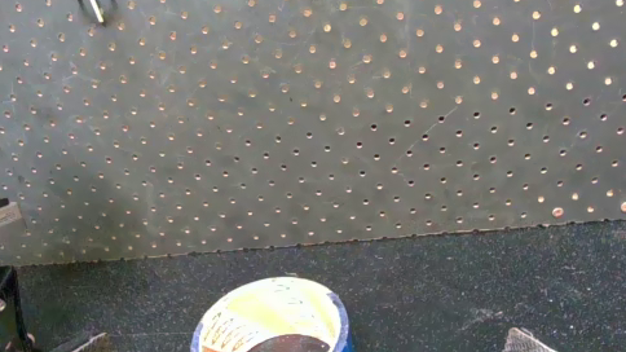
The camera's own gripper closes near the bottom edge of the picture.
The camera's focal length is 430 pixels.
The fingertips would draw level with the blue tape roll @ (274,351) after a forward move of 13.7 centimetres.
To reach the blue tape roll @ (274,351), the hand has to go left.
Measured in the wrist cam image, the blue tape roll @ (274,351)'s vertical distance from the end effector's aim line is 15.3 centimetres down.
